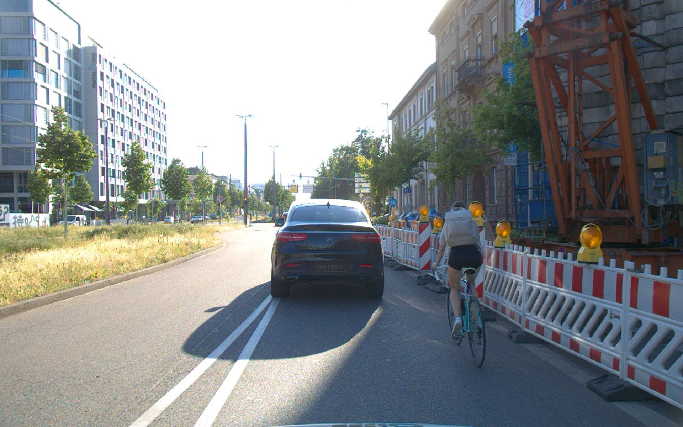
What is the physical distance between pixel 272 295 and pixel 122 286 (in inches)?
135

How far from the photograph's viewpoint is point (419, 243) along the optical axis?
12.6 meters

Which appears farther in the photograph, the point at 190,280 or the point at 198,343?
the point at 190,280

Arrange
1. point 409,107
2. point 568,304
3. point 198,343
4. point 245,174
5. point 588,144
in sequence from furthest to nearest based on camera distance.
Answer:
point 245,174 > point 409,107 > point 588,144 > point 198,343 > point 568,304

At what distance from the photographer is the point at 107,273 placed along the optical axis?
12784mm

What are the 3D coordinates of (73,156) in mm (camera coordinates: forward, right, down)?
(23651, -11267, -2094)

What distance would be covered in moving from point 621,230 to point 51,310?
29.7 feet

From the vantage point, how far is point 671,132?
389 inches

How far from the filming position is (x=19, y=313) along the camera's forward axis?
27.1 ft

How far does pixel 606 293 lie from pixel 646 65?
6533 millimetres

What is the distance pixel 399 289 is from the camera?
11505 millimetres

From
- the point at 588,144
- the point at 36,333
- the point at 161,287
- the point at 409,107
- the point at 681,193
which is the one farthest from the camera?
the point at 409,107

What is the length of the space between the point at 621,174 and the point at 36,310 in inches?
365

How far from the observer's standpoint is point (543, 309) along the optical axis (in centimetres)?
739

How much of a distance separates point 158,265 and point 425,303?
8443mm

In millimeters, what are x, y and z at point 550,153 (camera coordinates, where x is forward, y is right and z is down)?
(9178, 3242, -863)

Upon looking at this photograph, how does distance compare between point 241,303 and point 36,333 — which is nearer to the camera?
point 36,333

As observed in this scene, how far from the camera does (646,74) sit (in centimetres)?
1027

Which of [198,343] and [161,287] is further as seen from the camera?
[161,287]

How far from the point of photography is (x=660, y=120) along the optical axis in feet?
33.3

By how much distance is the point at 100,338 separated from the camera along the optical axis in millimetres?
6853

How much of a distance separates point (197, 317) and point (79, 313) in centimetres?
192

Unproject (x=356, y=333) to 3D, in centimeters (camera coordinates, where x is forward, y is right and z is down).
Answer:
(722, 12, 148)
